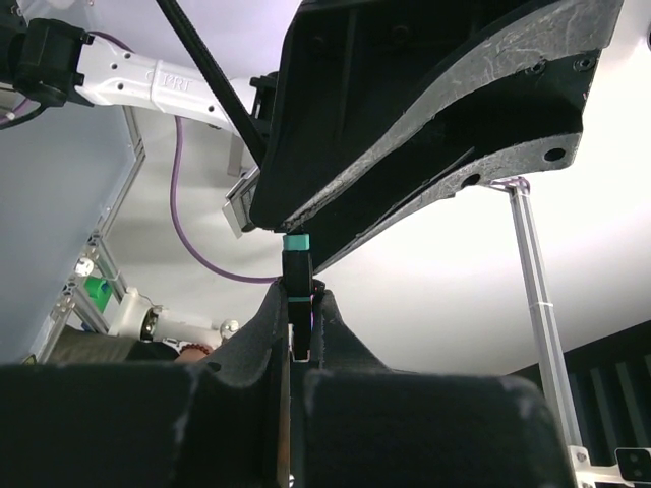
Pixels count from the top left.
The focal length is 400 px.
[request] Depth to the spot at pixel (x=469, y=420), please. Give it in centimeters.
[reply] 3.1 centimeters
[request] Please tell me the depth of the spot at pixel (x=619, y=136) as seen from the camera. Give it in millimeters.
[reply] 934 millimeters
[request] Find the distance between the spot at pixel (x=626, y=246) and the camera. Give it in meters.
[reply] 1.346 meters
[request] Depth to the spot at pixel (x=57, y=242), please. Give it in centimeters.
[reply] 73.8 centimeters
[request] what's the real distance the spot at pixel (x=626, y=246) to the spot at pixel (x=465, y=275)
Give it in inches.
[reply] 21.4 inches
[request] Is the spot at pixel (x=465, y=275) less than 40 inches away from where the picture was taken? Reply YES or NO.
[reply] NO
